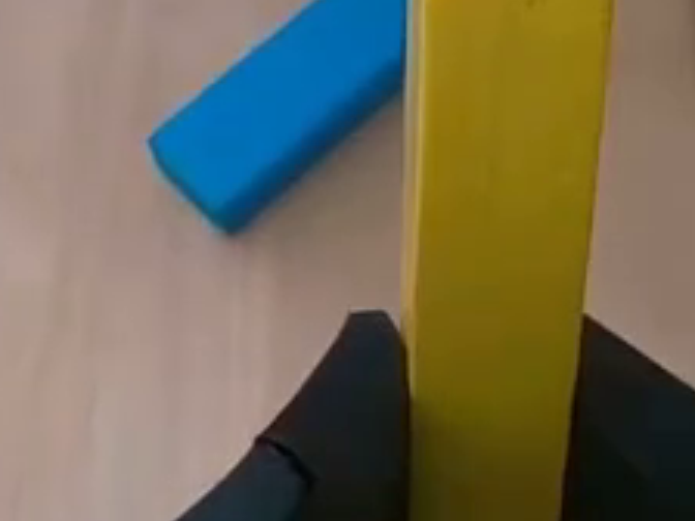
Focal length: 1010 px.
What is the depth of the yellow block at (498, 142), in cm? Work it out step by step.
Physical span: about 1.5 cm
Endpoints: (409, 137), (601, 148)
Span in the image = sqrt((601 - 409)^2 + (148 - 137)^2) = 192 px
Distance = focal length * physical span / span in the image = 1010 * 1.5 / 192 = 7.9 cm
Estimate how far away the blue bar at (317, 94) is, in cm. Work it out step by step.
Physical span: about 2.8 cm
Endpoints: (267, 36), (350, 133)
Span in the image = sqrt((350 - 267)^2 + (133 - 36)^2) = 128 px
Distance = focal length * physical span / span in the image = 1010 * 2.8 / 128 = 22.1 cm
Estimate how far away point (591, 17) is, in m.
0.075
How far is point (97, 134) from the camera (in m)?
0.226
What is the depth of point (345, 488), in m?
0.068
